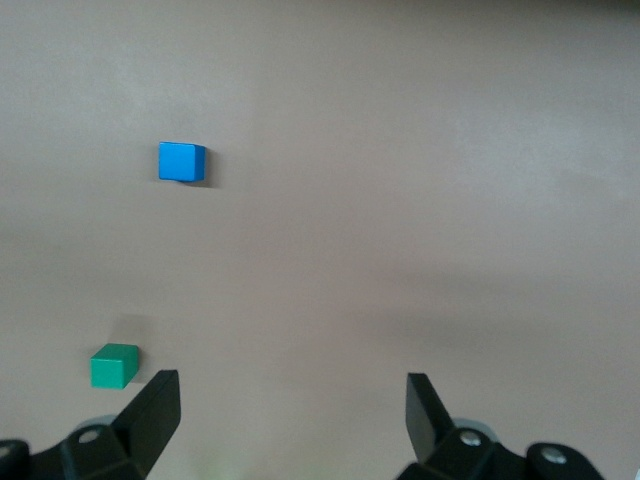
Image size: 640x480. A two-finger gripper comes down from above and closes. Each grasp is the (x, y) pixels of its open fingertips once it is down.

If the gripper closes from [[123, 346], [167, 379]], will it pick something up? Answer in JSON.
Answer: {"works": false, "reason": "finger_hits_object"}

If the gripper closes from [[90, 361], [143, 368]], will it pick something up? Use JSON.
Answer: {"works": true}

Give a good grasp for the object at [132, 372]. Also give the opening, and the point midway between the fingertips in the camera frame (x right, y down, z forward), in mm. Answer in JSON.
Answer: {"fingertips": [[99, 343], [133, 386]], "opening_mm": 85, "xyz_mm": [-315, 188, 587]}

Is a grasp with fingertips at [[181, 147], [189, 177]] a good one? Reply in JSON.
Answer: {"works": false, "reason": "too_narrow"}

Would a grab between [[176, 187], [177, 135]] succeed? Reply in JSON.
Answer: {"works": true}

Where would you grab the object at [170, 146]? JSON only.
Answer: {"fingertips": [[181, 183], [187, 140]]}

